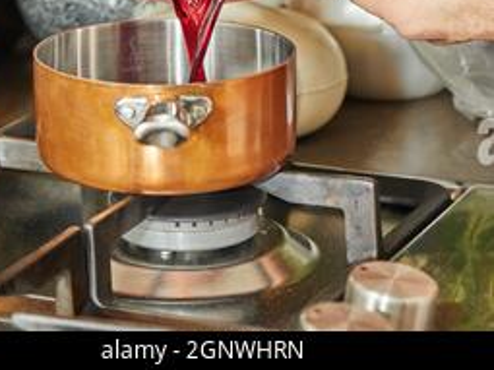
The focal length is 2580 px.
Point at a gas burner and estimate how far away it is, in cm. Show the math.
Position in the image: (216, 264)
Opposite edges: (113, 277), (318, 252)
Span in pixels = sqrt((318 - 113)**2 + (277 - 252)**2) = 207 px
Physical span ~ 12.0 cm
Distance from the camera = focal length * physical span / span in pixels = 2580 * 12.0 / 207 = 149.6 cm
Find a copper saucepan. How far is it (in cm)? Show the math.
Position in the image: (161, 111)
Opposite edges: (35, 105), (293, 111)
Span in pixels = sqrt((293 - 35)**2 + (111 - 105)**2) = 258 px
Physical span ~ 14.4 cm
Distance from the camera = focal length * physical span / span in pixels = 2580 * 14.4 / 258 = 144.0 cm
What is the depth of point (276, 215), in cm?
159.1
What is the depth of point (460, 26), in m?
1.50
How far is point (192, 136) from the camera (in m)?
1.43
